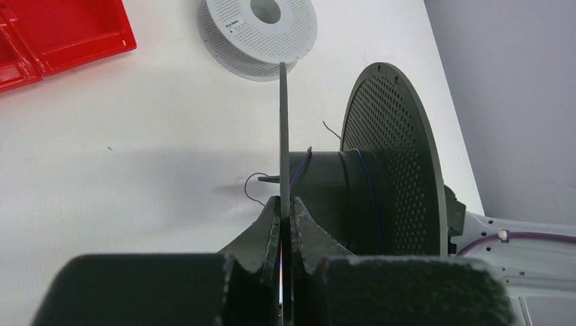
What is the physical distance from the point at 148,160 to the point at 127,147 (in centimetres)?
3.3

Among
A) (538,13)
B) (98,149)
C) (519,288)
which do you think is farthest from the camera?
(538,13)

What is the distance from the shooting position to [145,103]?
432 millimetres

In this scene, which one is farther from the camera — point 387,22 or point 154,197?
point 387,22

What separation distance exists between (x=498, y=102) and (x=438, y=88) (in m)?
0.15

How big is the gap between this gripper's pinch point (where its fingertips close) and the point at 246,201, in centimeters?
33.5

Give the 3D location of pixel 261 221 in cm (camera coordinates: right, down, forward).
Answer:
(-1.1, 1.9, 10.5)

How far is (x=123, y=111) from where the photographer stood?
417 millimetres

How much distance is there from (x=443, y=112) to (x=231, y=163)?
1.914ft

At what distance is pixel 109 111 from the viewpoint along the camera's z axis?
1.342 feet

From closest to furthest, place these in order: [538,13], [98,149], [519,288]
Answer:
[98,149] < [519,288] < [538,13]

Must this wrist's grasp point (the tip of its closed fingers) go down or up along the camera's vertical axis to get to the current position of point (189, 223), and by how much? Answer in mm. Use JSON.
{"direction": "down", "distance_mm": 64}

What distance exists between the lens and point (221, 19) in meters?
0.44

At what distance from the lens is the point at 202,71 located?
0.48m

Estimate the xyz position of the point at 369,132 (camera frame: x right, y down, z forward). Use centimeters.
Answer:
(5.3, -2.3, 20.4)

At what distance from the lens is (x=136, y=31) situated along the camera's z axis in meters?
0.45

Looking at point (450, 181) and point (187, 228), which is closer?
point (187, 228)

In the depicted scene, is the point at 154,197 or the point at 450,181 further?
the point at 450,181

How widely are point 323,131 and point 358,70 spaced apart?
18.4 centimetres

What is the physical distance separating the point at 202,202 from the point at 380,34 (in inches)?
22.77

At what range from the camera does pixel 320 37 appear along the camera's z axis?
0.62m

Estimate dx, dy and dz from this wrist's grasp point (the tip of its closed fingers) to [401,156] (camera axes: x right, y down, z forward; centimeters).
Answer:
(6.2, -2.4, 1.4)

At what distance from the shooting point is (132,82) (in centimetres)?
43.0

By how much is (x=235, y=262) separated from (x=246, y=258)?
3.8cm

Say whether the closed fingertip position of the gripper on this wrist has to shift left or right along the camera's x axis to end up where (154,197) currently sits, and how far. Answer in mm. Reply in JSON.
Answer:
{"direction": "left", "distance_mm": 192}

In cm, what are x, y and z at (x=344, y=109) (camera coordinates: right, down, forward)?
(10.8, -11.7, 61.0)

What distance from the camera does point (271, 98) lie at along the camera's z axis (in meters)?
0.54
